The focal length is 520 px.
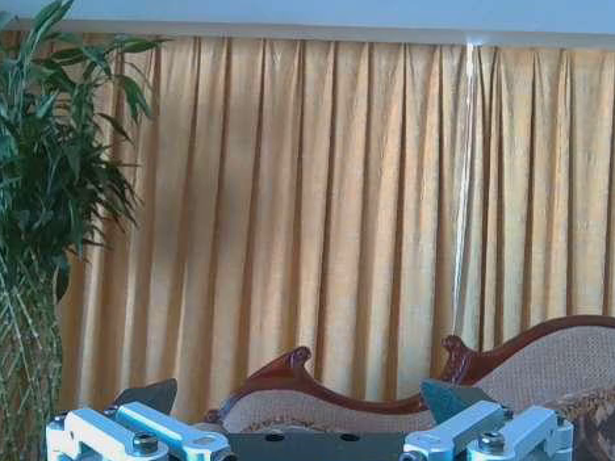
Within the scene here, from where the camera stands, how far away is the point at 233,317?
2.47m

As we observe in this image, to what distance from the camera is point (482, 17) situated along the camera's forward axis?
2.28 metres

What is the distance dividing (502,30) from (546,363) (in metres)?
1.46

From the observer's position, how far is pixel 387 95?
102.99 inches

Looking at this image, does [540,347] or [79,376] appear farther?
[79,376]

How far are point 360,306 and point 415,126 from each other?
0.91m

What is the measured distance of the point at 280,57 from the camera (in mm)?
2638

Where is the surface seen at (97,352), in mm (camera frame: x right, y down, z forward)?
(-1020, 594, 2420)

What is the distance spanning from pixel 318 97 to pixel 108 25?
1.07 meters

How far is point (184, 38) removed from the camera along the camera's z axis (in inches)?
104.28

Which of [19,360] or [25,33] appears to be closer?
[19,360]

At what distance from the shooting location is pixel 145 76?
2604 mm

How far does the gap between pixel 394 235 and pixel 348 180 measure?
0.35m

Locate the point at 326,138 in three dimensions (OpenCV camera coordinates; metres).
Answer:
(0.089, -0.444, 2.574)

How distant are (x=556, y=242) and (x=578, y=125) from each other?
1.927 ft

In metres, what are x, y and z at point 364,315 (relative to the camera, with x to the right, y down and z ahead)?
(0.270, 0.410, 2.473)

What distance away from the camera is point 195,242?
2518mm

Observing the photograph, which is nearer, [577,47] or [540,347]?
[540,347]

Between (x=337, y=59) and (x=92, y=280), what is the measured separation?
1.62 metres

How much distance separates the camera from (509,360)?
191.7cm

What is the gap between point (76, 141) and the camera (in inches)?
69.13
